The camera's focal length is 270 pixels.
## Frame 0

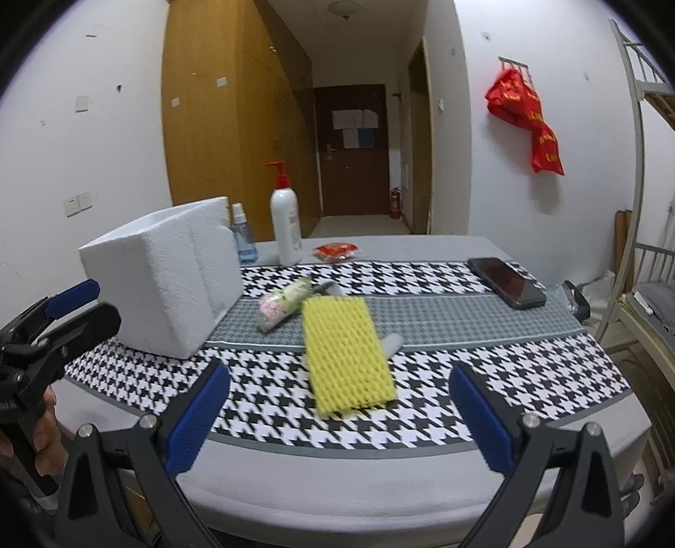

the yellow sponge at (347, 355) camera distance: 0.23 meters.
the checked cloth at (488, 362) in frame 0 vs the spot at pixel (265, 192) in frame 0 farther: The spot at pixel (265, 192) in frame 0.
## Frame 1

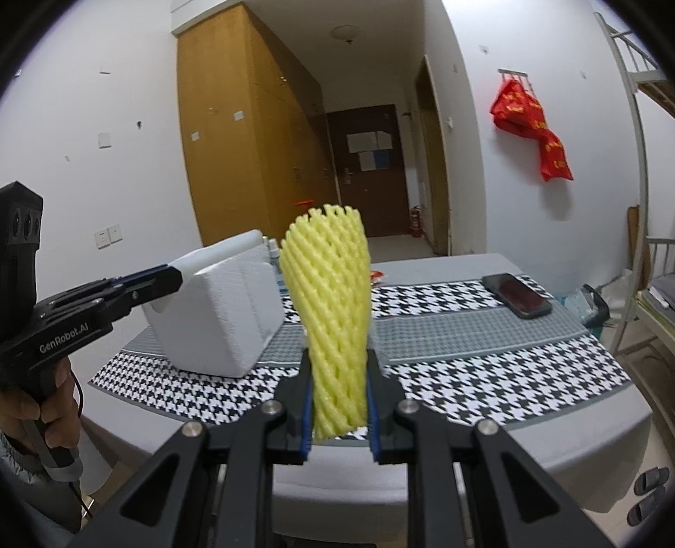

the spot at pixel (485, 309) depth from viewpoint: 0.40 meters.
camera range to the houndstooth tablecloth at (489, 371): 0.27 meters.
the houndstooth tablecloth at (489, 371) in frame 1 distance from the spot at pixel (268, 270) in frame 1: 0.37 meters.
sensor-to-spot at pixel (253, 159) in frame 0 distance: 1.56 meters.
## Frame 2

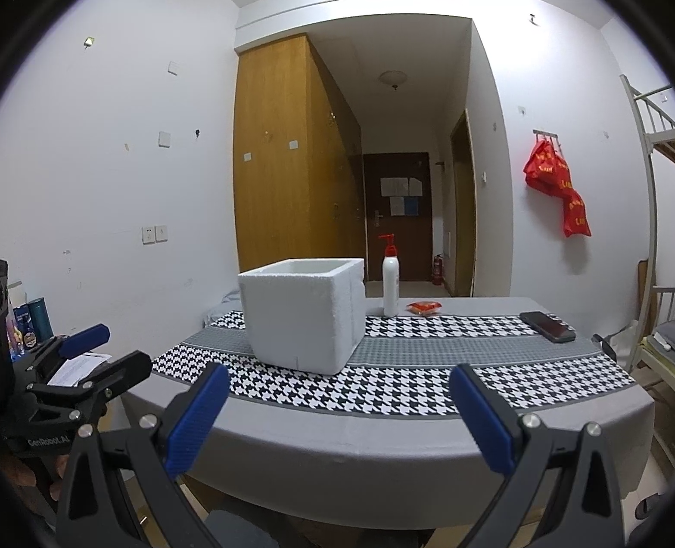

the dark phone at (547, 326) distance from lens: 0.45 meters.
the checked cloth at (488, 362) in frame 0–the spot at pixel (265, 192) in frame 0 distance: 1.83 meters.
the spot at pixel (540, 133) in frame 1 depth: 0.95 meters.
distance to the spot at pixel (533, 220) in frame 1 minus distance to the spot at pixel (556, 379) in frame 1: 1.00 meters.
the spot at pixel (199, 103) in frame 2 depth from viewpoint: 1.29 meters.
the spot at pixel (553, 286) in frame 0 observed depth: 1.35 meters.
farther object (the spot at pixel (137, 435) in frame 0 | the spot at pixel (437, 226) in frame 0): The spot at pixel (437, 226) in frame 0.
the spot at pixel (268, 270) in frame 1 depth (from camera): 0.44 meters.
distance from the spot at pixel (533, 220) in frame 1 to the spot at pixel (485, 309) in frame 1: 1.26 meters.
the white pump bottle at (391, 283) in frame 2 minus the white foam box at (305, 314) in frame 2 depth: 0.23 meters.
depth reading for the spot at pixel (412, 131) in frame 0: 2.54 meters.
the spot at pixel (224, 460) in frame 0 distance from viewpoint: 0.16 meters.
